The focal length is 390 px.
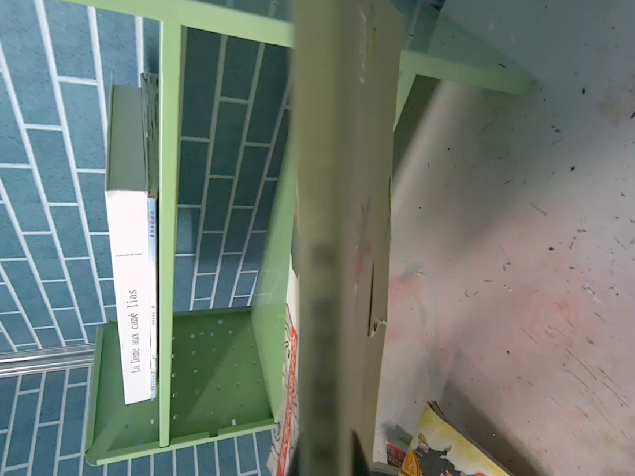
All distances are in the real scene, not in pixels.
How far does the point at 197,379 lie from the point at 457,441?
383 millimetres

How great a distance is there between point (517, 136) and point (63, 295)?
0.742 metres

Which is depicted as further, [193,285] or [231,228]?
[193,285]

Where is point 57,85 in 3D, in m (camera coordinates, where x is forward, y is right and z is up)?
(0.411, -0.277, 0.151)

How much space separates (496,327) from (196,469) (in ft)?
2.315

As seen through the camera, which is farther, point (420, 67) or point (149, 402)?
point (149, 402)

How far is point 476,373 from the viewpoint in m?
0.376

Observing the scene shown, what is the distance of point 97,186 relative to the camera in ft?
1.741

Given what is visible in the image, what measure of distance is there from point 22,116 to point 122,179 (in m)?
0.263

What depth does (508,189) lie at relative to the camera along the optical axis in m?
0.339

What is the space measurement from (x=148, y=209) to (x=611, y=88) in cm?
33.0

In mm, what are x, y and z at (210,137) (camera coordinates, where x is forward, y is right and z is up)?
(503, -139, 122)

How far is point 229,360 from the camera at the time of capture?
0.616 metres

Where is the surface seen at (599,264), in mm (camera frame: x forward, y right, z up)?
(271, 197, -17)

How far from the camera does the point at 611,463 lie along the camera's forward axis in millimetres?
268

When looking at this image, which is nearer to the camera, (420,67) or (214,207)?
(420,67)

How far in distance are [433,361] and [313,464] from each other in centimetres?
40.4

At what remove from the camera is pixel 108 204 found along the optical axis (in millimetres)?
265

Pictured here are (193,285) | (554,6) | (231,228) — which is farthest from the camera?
(193,285)

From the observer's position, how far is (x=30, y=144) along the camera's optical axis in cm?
45.4

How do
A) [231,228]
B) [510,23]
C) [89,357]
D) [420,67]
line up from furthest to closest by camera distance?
[89,357] → [231,228] → [510,23] → [420,67]

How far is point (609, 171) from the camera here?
263 millimetres

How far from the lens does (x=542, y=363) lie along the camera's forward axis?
31.4 centimetres
